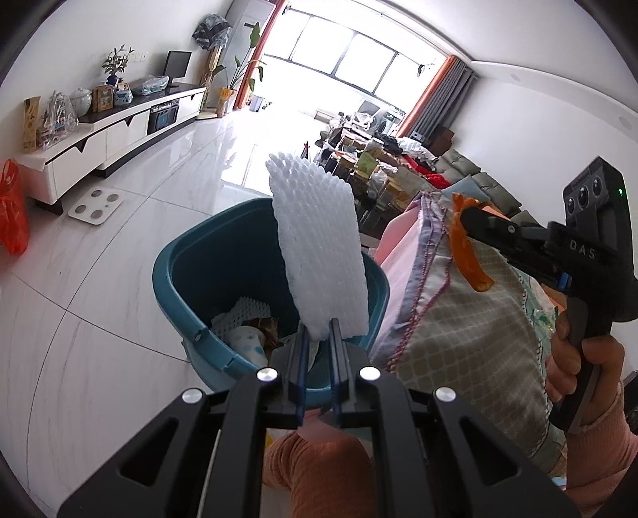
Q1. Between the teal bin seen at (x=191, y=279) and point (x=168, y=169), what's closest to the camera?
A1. The teal bin seen at (x=191, y=279), I think.

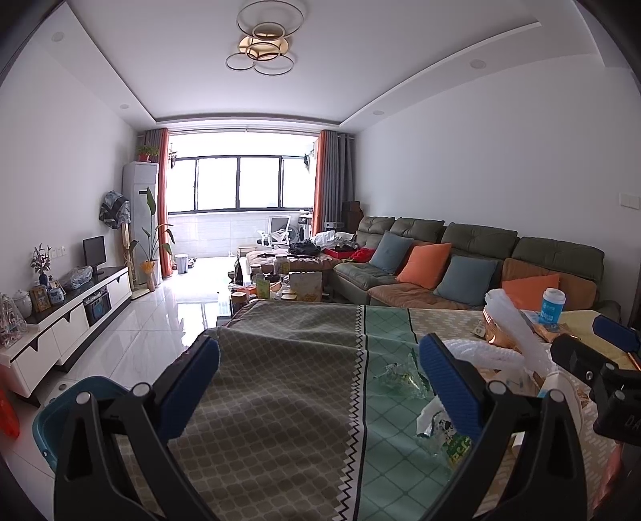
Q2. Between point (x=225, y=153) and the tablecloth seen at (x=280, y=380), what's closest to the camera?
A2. The tablecloth seen at (x=280, y=380), I think.

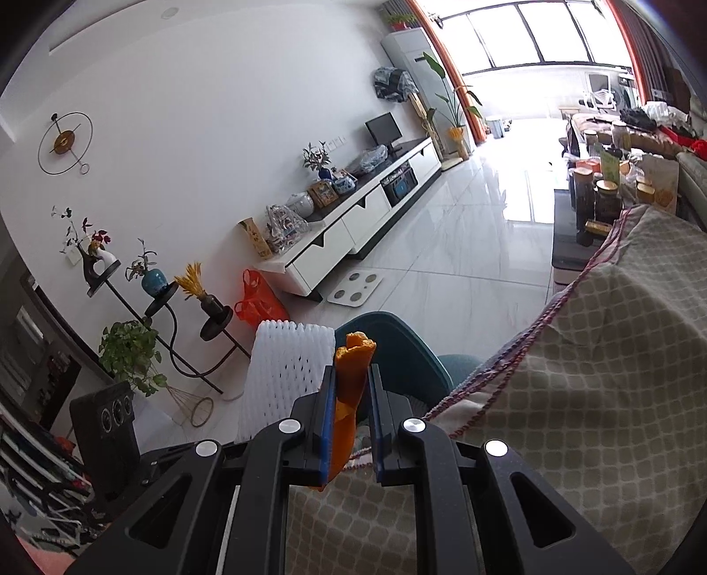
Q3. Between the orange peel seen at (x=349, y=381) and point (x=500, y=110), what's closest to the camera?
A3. The orange peel seen at (x=349, y=381), I think.

